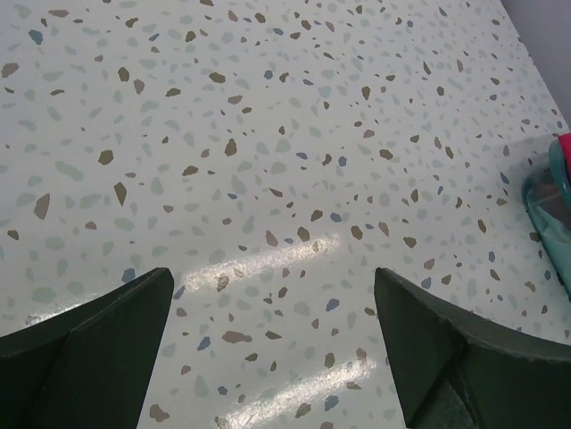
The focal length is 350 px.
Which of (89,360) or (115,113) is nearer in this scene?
(89,360)

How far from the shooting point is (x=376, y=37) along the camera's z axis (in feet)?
1.83

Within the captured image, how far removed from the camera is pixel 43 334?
78 mm

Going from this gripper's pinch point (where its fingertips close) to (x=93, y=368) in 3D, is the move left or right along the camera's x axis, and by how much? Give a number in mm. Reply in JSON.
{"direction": "left", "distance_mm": 42}

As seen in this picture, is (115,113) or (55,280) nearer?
(55,280)

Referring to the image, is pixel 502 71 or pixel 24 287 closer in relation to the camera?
pixel 24 287

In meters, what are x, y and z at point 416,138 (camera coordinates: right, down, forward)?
(0.186, -0.117, 0.516)

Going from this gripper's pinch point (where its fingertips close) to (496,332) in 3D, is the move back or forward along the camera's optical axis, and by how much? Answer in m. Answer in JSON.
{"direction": "back", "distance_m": 0.068}

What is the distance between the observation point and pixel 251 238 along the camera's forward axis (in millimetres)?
401

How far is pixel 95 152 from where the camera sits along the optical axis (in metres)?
0.38

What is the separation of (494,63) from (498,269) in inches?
15.23

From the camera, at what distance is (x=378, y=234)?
44.9cm

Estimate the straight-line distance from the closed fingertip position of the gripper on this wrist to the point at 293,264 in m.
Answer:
0.26

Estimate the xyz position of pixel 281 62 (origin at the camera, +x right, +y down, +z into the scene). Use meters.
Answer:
(-0.014, -0.219, 0.490)

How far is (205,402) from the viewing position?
13.31 inches

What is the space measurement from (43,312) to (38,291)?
20mm

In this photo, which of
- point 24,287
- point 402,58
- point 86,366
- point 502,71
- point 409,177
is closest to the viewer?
point 86,366

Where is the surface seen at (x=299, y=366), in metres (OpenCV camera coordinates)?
(0.009, 0.160, 0.373)

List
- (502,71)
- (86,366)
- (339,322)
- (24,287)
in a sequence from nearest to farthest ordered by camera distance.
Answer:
(86,366), (24,287), (339,322), (502,71)

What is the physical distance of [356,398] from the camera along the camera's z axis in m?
0.38

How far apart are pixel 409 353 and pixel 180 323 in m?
0.30

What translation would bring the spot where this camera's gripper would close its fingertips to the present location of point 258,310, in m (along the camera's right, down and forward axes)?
(-0.028, 0.077, 0.230)

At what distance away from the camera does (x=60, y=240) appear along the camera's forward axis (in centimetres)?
34.5

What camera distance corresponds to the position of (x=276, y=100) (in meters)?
0.47

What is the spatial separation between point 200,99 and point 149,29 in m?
0.12

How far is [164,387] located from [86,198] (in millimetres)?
208
